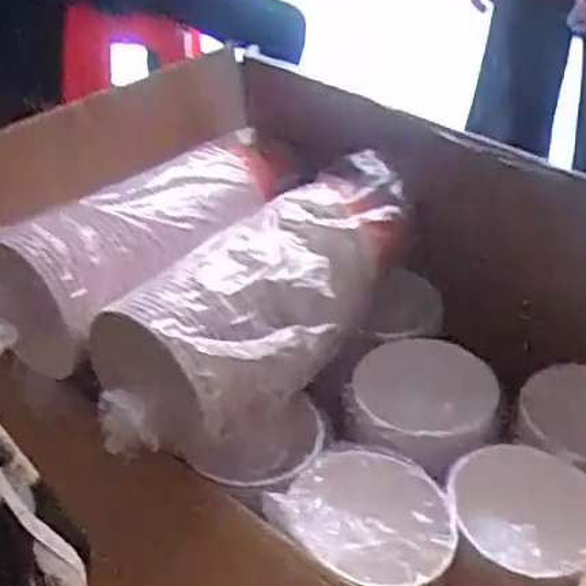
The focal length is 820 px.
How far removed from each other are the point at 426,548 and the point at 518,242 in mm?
406

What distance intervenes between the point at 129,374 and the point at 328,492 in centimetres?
23.2

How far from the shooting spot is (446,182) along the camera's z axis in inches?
38.41

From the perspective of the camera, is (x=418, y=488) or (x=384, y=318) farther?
(x=384, y=318)

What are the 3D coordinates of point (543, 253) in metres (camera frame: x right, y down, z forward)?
(0.303, -0.048, 1.020)

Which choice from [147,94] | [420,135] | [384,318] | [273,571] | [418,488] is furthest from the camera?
[147,94]

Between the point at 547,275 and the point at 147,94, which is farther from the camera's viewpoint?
the point at 147,94

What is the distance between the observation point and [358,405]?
0.914m

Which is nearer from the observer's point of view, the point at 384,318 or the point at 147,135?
the point at 384,318

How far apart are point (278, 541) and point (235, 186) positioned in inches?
15.70

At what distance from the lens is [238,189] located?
94.3cm

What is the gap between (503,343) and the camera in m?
1.169

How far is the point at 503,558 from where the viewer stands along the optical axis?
0.812 m

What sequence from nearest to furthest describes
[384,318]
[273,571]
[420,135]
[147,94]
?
[273,571], [420,135], [384,318], [147,94]

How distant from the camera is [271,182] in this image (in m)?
0.971

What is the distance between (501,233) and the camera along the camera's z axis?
3.307 ft

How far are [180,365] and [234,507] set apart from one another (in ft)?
0.509

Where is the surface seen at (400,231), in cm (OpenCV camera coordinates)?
(13.8, -7.9, 107.6)

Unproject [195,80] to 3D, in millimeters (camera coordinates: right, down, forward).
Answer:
(-143, -309, 1204)

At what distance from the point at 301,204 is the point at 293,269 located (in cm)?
8.5

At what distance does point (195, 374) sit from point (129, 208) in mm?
220

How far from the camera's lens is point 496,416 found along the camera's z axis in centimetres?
90.2

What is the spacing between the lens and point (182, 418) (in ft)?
2.610
